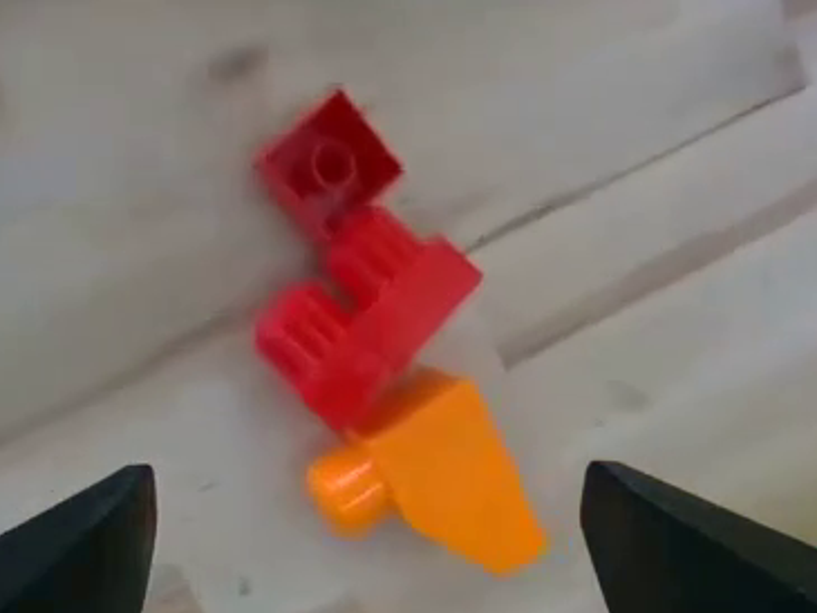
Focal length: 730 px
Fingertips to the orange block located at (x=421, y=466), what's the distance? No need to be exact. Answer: The gap is 11 cm.
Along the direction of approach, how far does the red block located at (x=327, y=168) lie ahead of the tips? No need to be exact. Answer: About 12 cm.
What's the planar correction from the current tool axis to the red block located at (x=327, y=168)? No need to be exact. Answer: To center the red block located at (x=327, y=168) on the tool axis, the gripper moves 1 cm left and 4 cm up.
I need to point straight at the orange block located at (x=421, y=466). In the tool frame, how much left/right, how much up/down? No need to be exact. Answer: The gripper should go 2 cm right and 5 cm down.
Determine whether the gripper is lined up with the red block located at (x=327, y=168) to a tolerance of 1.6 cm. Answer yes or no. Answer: No
